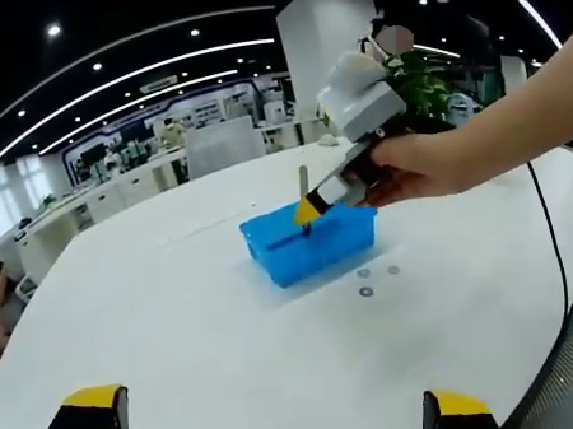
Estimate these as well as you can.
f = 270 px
For this image, determine the depth of the container at x=296, y=266. (Unit: centimeters) Just the number. Answer: 32.5
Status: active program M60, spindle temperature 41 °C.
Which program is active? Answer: The active program is M60.
Camera-to-washers at x=366, y=293 range? (Unit: centimeters) Just the number. Answer: 29.2
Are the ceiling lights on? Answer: Yes, they're on.
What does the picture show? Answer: A hand holds a gripper device with yellow tips over a blue bin on a white table, with a bright office in the background.
What's the as-the-crow-flies distance from the surface at x=409, y=311 to the container at x=296, y=266? (Unit: centimeters) Just the number. Answer: 14.6
distance the washers at x=366, y=293 and the surface at x=432, y=125
(Unit: centimeters) Just the number. Answer: 20.0
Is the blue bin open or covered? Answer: Open at the top.
